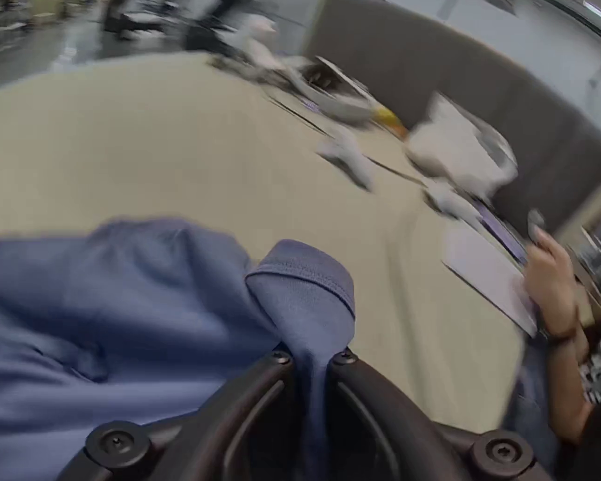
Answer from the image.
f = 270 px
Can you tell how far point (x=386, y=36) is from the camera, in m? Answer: 0.626 meters
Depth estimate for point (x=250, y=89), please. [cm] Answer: 55.7 centimeters
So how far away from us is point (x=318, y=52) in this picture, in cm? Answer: 84.9 centimeters
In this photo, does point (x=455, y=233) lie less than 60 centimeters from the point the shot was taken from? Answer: yep
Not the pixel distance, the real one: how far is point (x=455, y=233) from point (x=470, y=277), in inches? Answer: 3.7 inches
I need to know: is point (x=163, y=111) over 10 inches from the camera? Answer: yep
